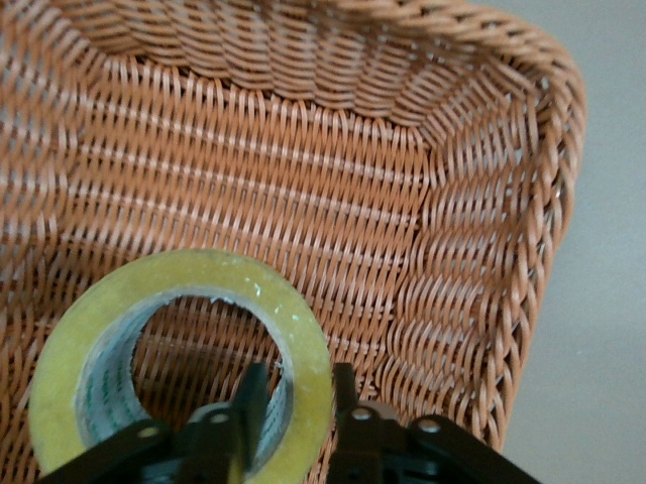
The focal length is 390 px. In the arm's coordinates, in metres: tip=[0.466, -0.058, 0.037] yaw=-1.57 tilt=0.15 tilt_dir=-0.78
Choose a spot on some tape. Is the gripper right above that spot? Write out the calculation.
Tape: pixel (84, 398)
Spot straight below the gripper: (299, 385)
Offset right in the image ≈ -0.080 m
Offset up in the image ≈ 0.003 m
Image right, in the arm's axes = (cos(yaw), sin(yaw)) = (cos(-1.57), sin(-1.57)) = (0.001, -1.000)
Image up, in the arm's axes = (-sin(yaw), cos(yaw)) = (1.000, 0.001)
Move = offset right * image right + offset up * image up = -0.080 * (0.001, -1.000) + 0.003 * (1.000, 0.001) = (0.003, 0.080) m
Goal = tip + move = (0.466, -0.058) + (0.003, 0.080) = (0.469, 0.022) m
Distance to move = sqrt(0.003^2 + 0.080^2) = 0.080 m
Lined up (within 0.02 m)? 0.080 >= 0.02, so no
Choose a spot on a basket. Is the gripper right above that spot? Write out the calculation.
Basket: pixel (382, 148)
Spot straight below the gripper: (299, 385)
Offset right in the image ≈ 0.046 m
Offset up in the image ≈ 0.108 m
Image right, in the arm's axes = (cos(yaw), sin(yaw)) = (cos(-1.57), sin(-1.57)) = (0.001, -1.000)
Image up, in the arm's axes = (-sin(yaw), cos(yaw)) = (1.000, 0.001)
Move = offset right * image right + offset up * image up = 0.046 * (0.001, -1.000) + 0.108 * (1.000, 0.001) = (0.108, -0.046) m
Goal = tip + move = (0.466, -0.058) + (0.108, -0.046) = (0.574, -0.104) m
Distance to move = sqrt(0.108^2 + (-0.046)^2) = 0.117 m
Lined up (within 0.02 m)? 0.117 >= 0.02, so no
